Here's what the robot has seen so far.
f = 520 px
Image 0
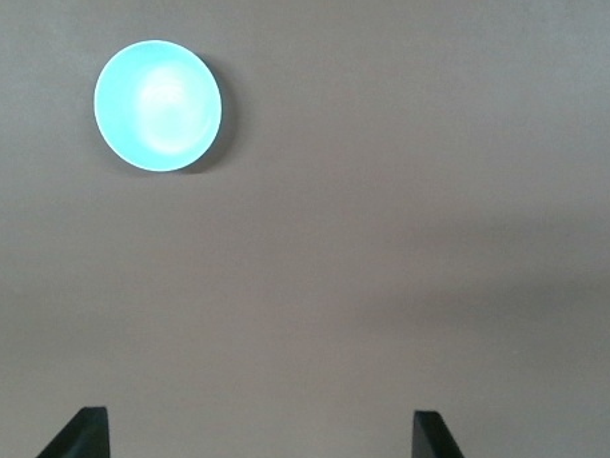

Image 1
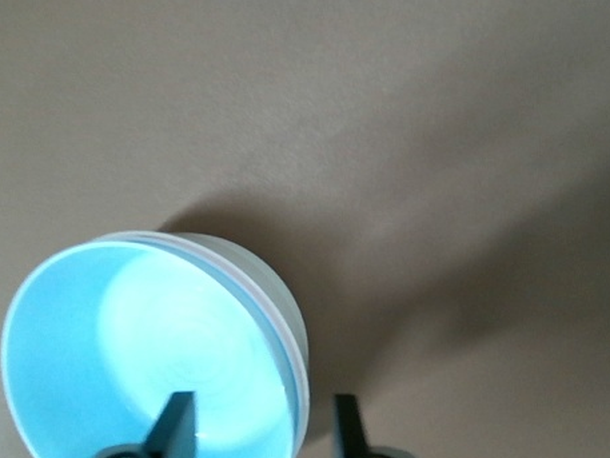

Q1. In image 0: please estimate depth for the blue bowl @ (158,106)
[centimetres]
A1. about 52.3 centimetres

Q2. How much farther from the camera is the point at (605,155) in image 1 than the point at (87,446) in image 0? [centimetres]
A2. 5.4 centimetres

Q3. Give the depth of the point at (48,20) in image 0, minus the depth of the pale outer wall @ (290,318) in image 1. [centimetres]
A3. 29.7 centimetres

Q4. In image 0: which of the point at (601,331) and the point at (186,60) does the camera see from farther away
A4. the point at (601,331)

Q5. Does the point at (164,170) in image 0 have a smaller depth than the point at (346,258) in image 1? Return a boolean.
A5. false

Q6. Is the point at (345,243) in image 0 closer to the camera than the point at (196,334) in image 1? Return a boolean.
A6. false

